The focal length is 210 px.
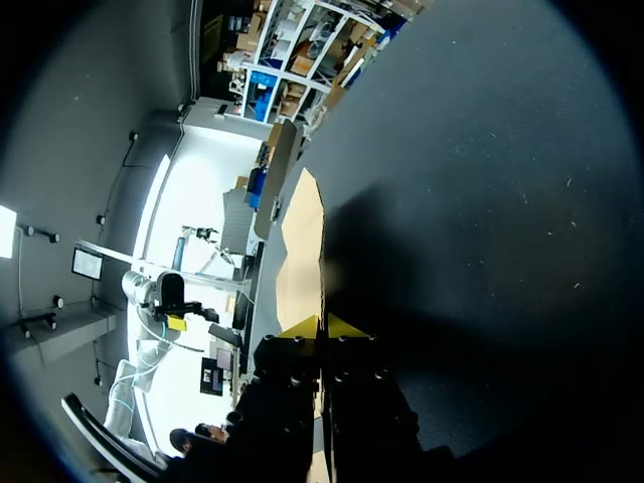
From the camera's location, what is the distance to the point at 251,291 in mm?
1347

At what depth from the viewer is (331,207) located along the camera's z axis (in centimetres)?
26.5

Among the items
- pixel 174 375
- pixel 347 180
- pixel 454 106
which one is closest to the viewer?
pixel 454 106

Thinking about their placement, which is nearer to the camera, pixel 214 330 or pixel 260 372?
pixel 260 372

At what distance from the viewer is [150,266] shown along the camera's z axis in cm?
109.4

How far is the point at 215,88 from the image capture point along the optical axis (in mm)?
2786

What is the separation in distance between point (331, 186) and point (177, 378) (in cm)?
384.1

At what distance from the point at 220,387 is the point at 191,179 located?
3.373 meters

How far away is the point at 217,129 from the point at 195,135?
1.720 ft

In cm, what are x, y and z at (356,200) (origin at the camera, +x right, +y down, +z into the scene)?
(3.2, -4.1, 20.8)

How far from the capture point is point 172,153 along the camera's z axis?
2.763m

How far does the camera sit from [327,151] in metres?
0.342

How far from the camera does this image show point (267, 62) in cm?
190.9

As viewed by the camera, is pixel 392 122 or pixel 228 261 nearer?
pixel 392 122

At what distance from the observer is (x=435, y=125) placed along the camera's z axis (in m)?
0.118

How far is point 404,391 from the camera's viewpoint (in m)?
0.096

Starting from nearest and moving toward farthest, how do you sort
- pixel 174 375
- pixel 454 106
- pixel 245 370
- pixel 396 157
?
pixel 454 106, pixel 396 157, pixel 245 370, pixel 174 375

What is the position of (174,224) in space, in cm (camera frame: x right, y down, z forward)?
(-239.6, -26.9, 278.4)

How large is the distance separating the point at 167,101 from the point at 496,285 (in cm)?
425.3

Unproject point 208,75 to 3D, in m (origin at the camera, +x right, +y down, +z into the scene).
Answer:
(-2.083, -2.992, 2.513)

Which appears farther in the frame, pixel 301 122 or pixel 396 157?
pixel 301 122

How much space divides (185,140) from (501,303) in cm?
429.7

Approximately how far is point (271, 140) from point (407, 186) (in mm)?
2362
